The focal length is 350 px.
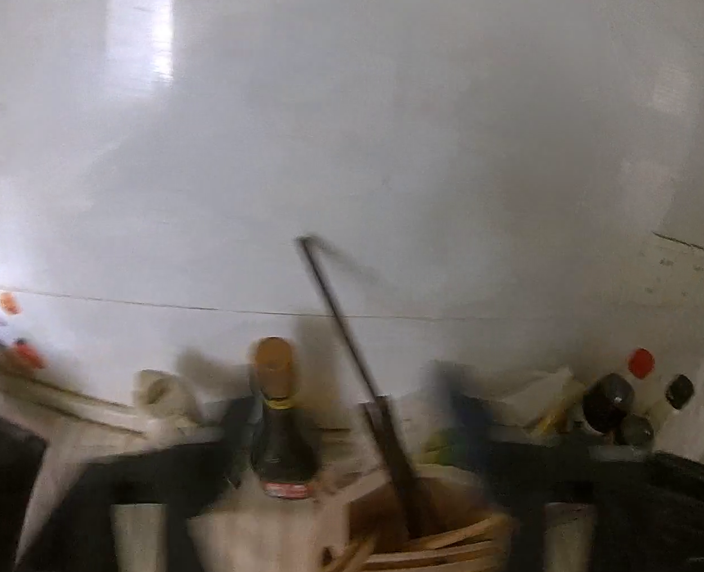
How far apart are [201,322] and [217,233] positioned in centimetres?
8.4

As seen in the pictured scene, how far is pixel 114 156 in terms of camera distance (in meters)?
0.163

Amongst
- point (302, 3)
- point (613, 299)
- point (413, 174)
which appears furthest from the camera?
point (613, 299)

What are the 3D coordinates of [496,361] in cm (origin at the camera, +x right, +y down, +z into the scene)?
(12.9, 6.8, 28.7)

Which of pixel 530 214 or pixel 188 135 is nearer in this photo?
pixel 188 135

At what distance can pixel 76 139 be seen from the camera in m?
0.151

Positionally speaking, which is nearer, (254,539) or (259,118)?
(259,118)

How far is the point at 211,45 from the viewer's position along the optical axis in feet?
0.433

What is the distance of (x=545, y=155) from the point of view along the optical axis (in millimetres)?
175

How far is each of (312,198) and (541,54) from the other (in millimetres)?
158

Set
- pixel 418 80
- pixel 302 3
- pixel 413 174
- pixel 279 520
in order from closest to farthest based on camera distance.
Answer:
pixel 302 3
pixel 418 80
pixel 413 174
pixel 279 520

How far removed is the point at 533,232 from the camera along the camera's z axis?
0.686 feet

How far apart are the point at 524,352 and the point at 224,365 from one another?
0.878 ft

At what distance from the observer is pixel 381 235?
209mm

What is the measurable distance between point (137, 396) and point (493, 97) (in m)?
0.319

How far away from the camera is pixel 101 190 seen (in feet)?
0.577

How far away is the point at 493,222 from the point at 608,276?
13.6cm

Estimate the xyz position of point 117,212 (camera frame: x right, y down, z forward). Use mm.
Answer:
(-155, -48, 187)

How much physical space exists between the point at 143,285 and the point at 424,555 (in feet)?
0.849

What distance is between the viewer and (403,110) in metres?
0.161

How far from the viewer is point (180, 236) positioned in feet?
0.664

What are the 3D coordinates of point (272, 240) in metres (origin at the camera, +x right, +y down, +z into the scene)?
(-0.049, -0.028, 0.208)
